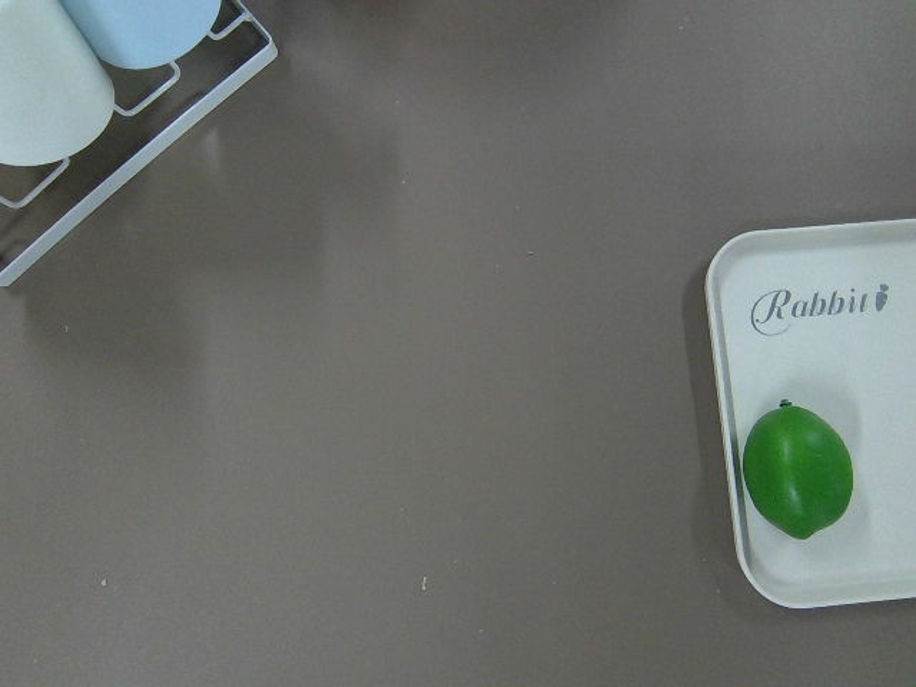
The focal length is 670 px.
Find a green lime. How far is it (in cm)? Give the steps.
Location: (797, 471)
Endpoints: (754, 504), (839, 436)
Size in the image = sqrt((839 - 754)^2 + (504 - 436)^2) = 109 px
Physical size ≈ 5.8 cm
Distance = focal length * physical size / size in the image = 670 * 5.8 / 109 = 35.7 cm
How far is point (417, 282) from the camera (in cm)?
40.9
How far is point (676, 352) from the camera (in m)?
0.41
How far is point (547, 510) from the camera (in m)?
0.40
